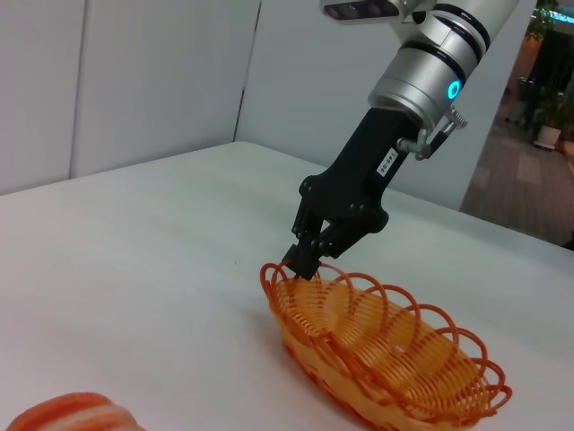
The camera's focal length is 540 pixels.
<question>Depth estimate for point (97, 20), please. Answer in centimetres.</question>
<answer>The depth is 54 cm.</answer>
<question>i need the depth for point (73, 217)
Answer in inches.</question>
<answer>Somewhere near 20 in.</answer>
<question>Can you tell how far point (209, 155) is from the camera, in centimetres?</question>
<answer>That's 79 cm.</answer>
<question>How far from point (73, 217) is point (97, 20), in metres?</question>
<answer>Just about 0.20 m.</answer>
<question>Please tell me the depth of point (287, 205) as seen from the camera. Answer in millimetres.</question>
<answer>663 mm.</answer>
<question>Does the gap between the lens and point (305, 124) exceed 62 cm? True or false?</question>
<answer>True.</answer>
